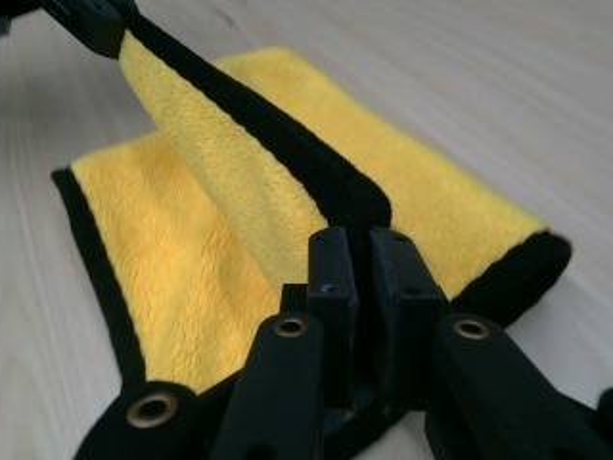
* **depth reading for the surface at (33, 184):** 25.0 centimetres
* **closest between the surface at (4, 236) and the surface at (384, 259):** the surface at (384, 259)
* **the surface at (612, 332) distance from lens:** 14.4 centimetres
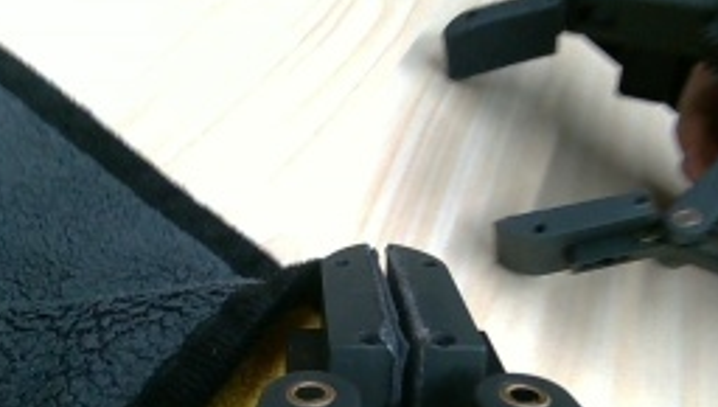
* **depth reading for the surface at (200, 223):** 14.0 centimetres
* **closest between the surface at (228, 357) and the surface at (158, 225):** the surface at (228, 357)
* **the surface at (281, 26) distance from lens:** 20.2 centimetres
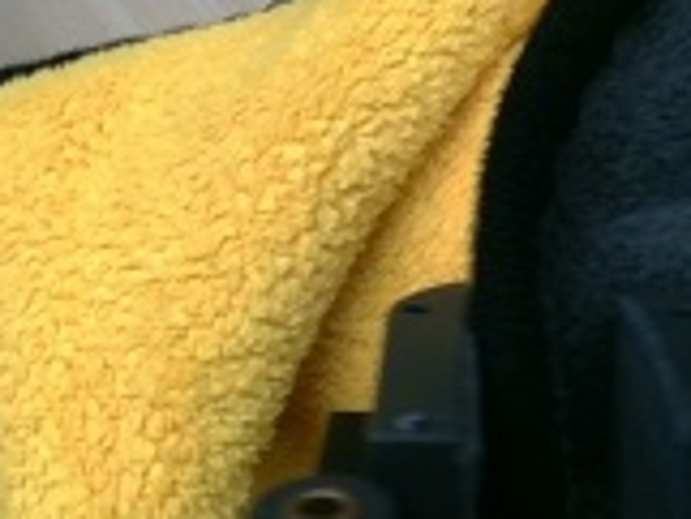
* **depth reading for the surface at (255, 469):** 10.0 centimetres
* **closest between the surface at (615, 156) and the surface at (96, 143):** the surface at (615, 156)
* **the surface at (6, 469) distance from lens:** 9.8 centimetres
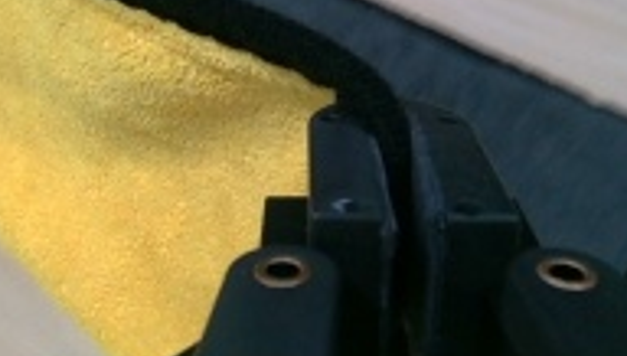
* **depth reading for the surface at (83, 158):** 17.0 centimetres
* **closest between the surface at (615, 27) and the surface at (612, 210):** the surface at (612, 210)
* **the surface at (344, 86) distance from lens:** 9.4 centimetres
